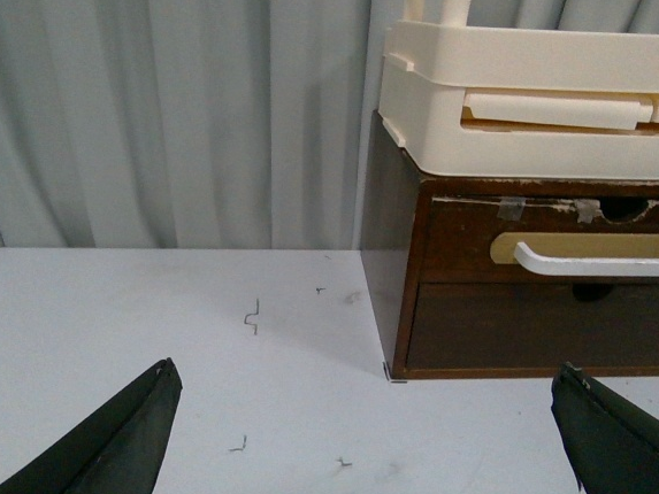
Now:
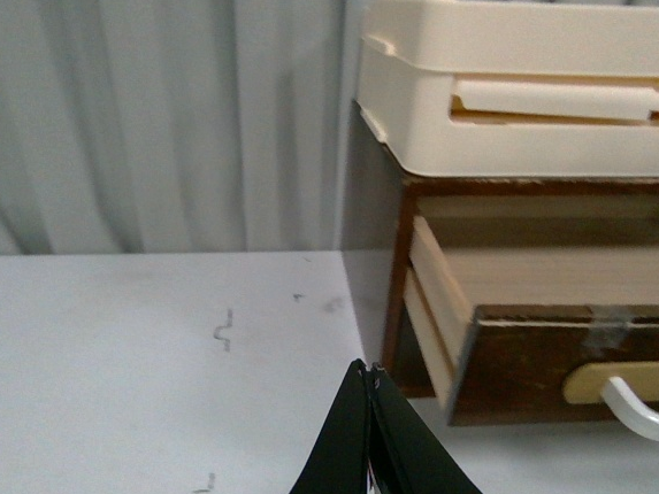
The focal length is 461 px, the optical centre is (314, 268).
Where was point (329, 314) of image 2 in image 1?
[348, 305]
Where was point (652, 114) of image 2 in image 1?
[639, 124]
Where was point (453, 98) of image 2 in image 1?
[464, 108]
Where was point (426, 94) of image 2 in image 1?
[440, 105]
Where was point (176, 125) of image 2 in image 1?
[213, 131]
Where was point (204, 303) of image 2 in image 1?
[234, 293]
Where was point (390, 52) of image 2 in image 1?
[409, 68]
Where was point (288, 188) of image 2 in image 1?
[312, 191]
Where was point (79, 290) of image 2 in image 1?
[121, 278]
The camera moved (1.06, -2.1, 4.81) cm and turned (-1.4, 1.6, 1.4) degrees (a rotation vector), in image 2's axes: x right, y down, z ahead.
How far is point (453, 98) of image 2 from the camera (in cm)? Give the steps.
In image 1: (464, 108)
Lens distortion: small
Corrected for the turn = (464, 108) rotated by (1.4, -1.6, -1.4) degrees = (447, 93)
Parallax in x = 447 - 453 = -6 px, too small to triangulate
Estimated depth ≈ 29.6 cm
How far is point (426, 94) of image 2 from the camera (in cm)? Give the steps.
In image 1: (440, 105)
Lens distortion: small
Corrected for the turn = (440, 105) rotated by (1.4, -1.6, -1.4) degrees = (423, 91)
Parallax in x = 423 - 426 = -3 px, too small to triangulate
Estimated depth ≈ 29.2 cm
